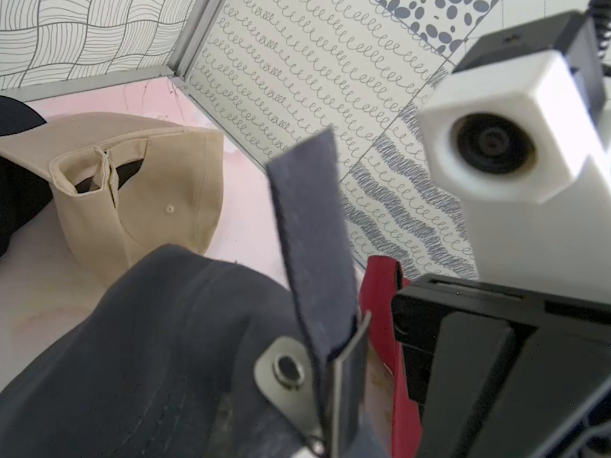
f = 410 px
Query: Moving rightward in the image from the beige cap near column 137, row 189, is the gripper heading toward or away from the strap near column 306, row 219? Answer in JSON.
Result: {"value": "toward"}
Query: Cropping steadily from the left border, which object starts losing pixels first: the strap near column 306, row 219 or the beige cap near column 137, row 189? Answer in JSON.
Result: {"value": "the beige cap"}
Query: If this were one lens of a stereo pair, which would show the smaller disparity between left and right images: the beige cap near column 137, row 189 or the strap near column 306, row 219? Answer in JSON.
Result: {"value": "the beige cap"}
